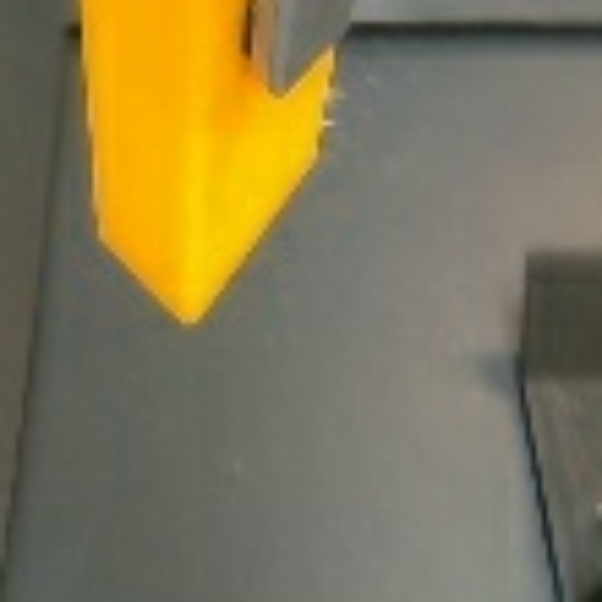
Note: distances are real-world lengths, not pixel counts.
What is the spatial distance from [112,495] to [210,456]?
0.134ft

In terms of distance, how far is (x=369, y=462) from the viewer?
0.36 m

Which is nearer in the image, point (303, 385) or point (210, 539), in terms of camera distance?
point (210, 539)

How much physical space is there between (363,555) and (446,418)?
0.186 feet

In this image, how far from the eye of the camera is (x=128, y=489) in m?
0.34

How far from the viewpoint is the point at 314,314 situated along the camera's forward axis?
0.38 meters

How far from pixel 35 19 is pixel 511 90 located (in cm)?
24.0

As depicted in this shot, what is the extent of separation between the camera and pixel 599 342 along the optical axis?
0.37 m

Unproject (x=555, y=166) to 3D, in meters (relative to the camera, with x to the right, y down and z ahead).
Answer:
(0.120, -0.049, 0.424)

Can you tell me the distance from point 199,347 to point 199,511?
0.05m

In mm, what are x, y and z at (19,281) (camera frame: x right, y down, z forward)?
(-120, -6, 356)

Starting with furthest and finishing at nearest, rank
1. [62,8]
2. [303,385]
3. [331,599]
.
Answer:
[62,8], [303,385], [331,599]

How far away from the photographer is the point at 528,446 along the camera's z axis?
36.8 centimetres

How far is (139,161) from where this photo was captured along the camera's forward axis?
0.501 ft

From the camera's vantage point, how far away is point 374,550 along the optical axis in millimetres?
345

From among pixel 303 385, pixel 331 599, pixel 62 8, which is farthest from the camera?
pixel 62 8

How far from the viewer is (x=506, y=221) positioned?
0.41 meters

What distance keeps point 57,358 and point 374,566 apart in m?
0.14

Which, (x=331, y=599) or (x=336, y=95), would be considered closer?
(x=331, y=599)

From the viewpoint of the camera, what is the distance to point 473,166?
0.42m

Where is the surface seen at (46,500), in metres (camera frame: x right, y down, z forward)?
(-0.101, 0.059, 0.339)

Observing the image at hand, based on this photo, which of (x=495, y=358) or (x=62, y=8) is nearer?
(x=495, y=358)

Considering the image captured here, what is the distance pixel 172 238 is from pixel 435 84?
30.2cm
